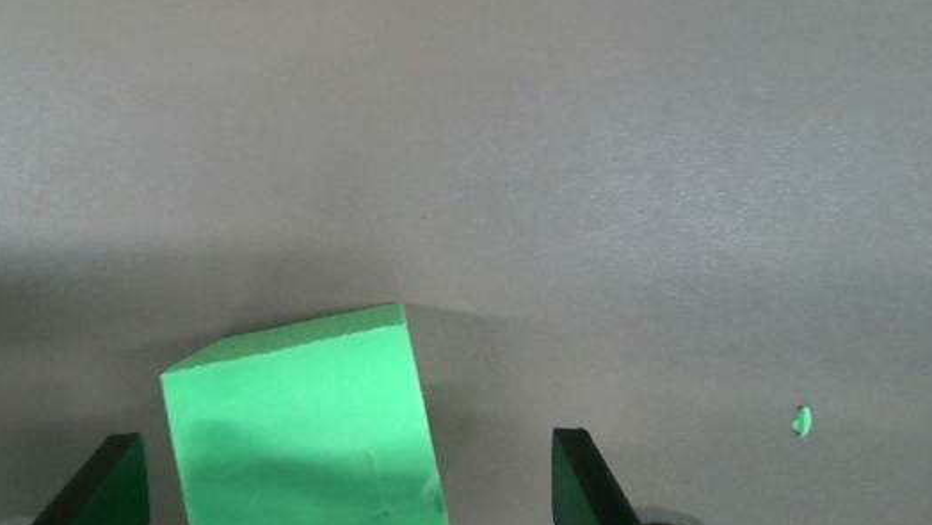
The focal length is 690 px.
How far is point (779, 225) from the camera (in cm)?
22.2
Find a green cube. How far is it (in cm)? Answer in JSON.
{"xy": [297, 422], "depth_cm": 15.2}
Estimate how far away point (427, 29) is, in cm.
22.6
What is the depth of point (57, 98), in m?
0.225
